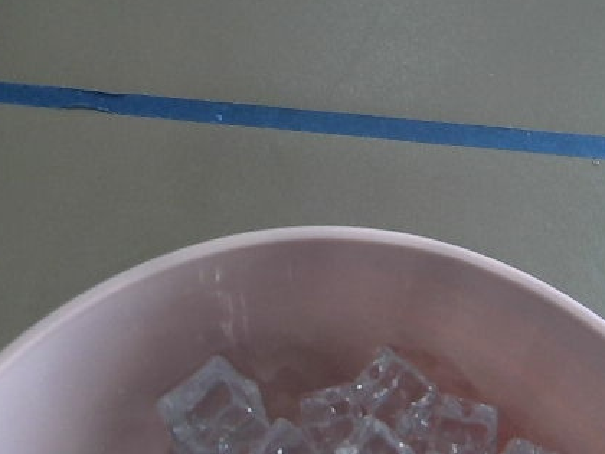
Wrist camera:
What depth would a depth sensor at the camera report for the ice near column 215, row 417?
19.7 centimetres
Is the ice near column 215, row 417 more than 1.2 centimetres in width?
yes
